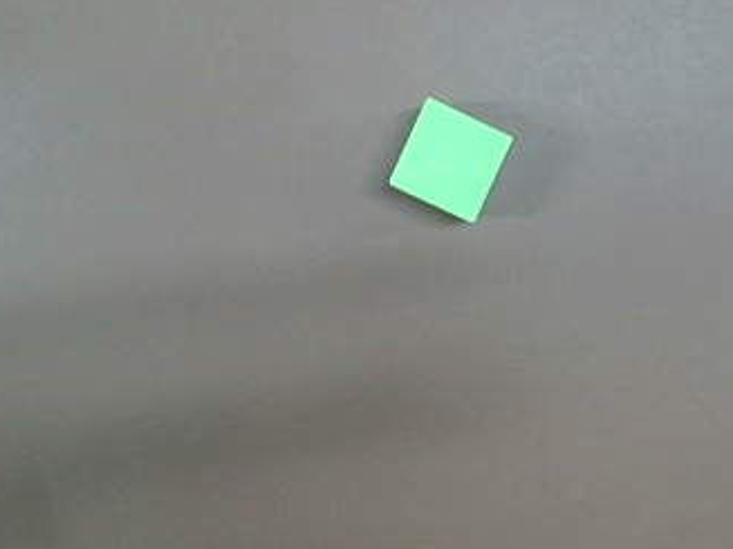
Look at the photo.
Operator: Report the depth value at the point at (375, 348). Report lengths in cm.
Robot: ~63.2 cm
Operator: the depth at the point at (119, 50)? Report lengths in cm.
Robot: ~62.2 cm
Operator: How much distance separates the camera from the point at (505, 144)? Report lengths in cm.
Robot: ~54.3 cm
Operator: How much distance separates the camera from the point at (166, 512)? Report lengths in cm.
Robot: ~67.2 cm
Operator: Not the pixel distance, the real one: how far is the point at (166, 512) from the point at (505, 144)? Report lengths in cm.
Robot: ~37.0 cm
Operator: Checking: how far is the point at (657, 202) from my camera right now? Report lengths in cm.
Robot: ~59.0 cm
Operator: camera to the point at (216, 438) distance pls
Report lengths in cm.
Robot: ~65.8 cm
